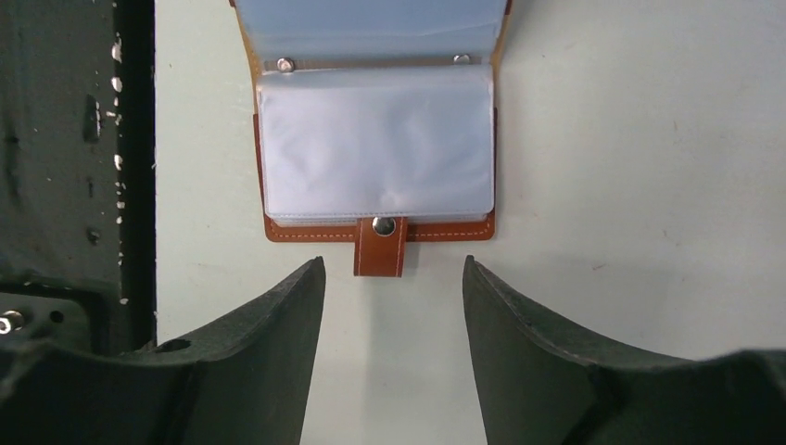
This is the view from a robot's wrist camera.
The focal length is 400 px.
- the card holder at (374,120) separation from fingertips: 2.4 inches
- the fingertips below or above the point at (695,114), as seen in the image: below
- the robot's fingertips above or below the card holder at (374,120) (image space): below
